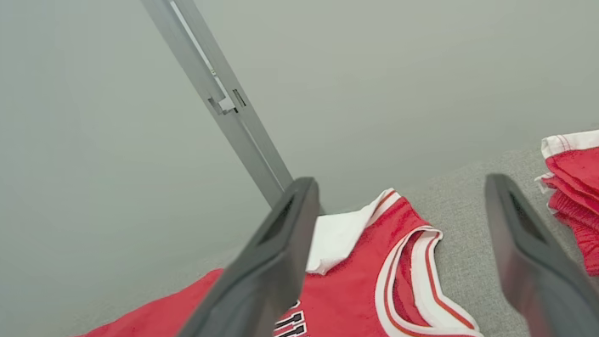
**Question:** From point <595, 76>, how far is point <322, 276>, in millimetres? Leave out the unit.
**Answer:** 659

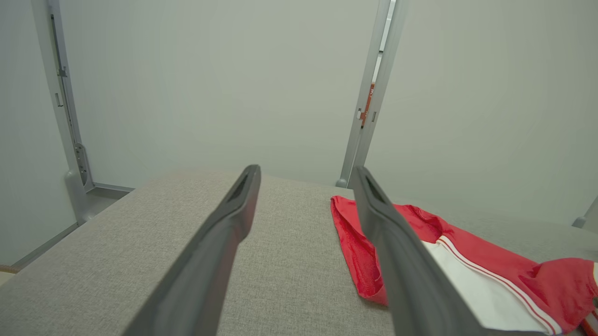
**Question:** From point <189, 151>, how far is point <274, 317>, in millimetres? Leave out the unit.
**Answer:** 728

